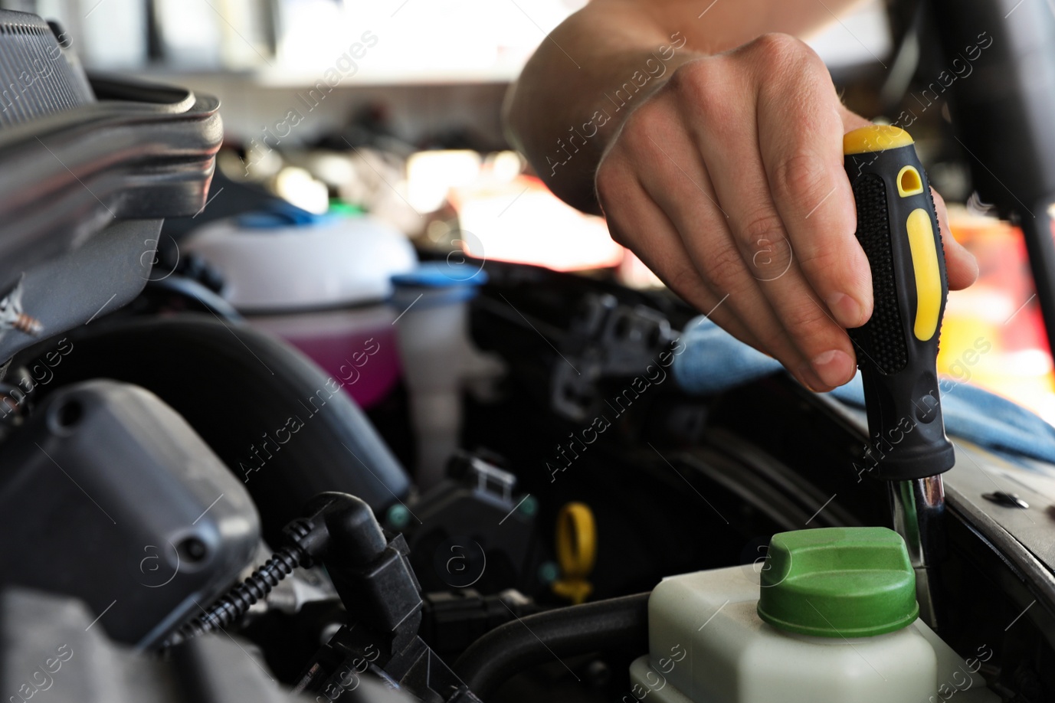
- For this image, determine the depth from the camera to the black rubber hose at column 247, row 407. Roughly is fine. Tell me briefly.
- Close to 64 centimeters.
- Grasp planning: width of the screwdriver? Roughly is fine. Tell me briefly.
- About 3 centimeters.
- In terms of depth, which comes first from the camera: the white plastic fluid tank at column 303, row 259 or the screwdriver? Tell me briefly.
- The screwdriver is nearer the lens.
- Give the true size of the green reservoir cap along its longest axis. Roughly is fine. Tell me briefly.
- 5 centimeters end to end.
